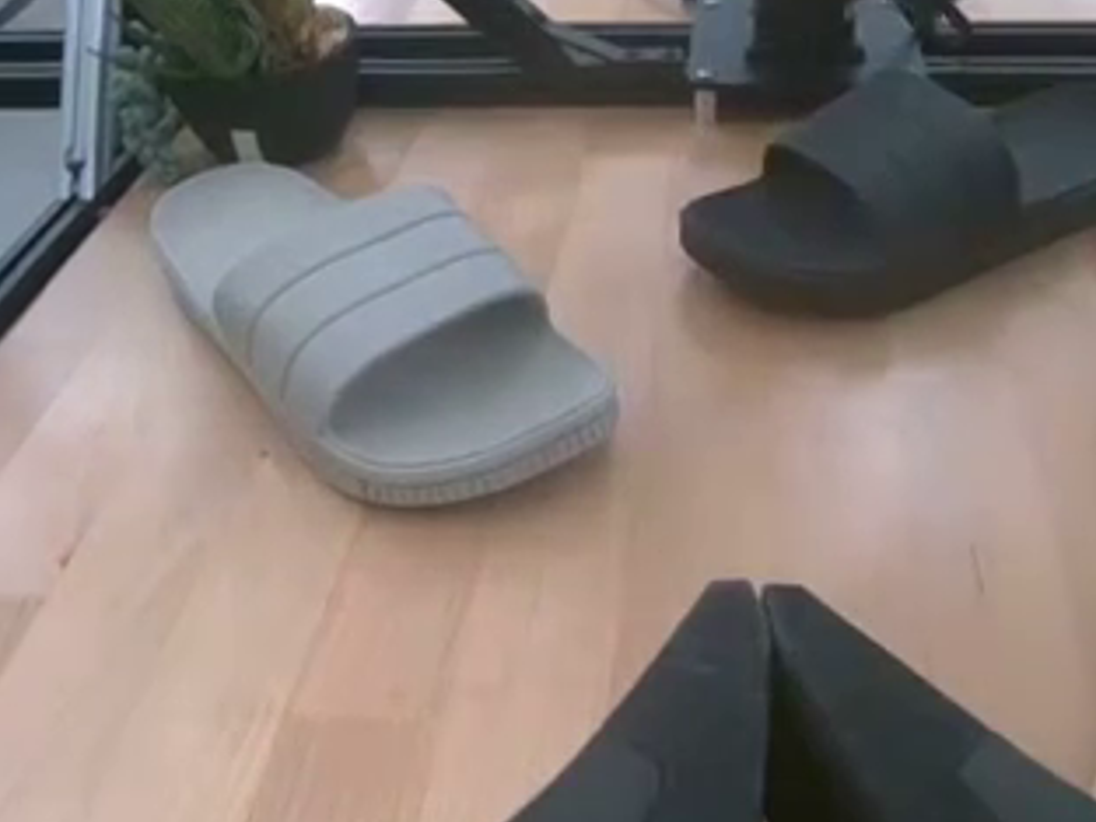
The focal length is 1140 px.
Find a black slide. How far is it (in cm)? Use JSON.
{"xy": [915, 187], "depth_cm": 45.7}
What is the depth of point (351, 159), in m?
0.60
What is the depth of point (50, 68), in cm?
66.2
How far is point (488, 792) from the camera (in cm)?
31.2
